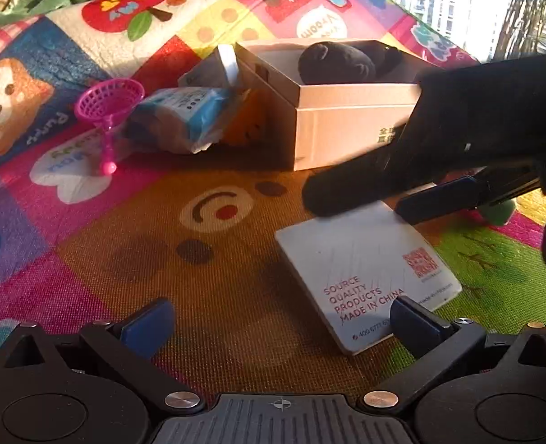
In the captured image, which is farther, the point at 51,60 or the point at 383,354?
the point at 51,60

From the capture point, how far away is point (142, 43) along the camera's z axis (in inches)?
14.54

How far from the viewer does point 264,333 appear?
15.2cm

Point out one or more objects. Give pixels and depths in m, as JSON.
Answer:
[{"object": "purple toy basket", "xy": [108, 102], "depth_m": 0.342}, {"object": "container", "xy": [347, 121], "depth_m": 0.246}, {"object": "mat", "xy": [54, 202], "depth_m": 0.228}, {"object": "blue-white tissue pack", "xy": [185, 118], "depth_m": 0.253}, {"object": "flat white card box", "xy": [364, 265], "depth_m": 0.163}]

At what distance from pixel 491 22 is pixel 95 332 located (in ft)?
8.651

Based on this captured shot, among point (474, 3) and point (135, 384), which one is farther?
point (474, 3)

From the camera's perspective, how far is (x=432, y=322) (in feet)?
0.331

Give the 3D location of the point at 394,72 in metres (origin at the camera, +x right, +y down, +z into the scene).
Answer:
(0.152, -0.188, 0.376)

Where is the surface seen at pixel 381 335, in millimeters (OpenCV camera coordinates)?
(48, 50, 138)

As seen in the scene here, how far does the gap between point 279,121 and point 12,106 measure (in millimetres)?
376

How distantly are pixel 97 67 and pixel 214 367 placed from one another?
403 millimetres

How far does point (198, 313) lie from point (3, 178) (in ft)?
0.896

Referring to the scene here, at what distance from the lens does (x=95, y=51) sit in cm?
35.7

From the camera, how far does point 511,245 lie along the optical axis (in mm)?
197

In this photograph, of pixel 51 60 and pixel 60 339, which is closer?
pixel 60 339

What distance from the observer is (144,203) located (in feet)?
0.752

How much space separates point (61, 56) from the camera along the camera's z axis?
0.346 m

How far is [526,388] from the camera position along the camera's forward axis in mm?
50
